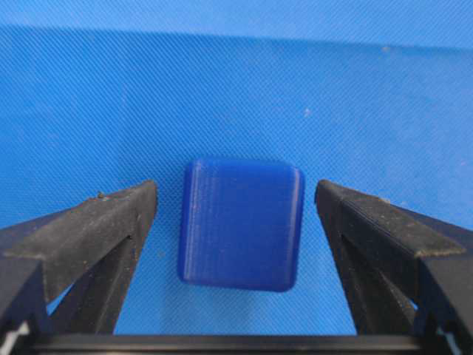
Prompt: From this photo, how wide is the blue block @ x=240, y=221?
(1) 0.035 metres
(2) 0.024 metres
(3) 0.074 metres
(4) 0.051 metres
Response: 1

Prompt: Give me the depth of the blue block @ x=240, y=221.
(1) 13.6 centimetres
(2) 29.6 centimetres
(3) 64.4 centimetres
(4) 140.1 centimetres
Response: 1

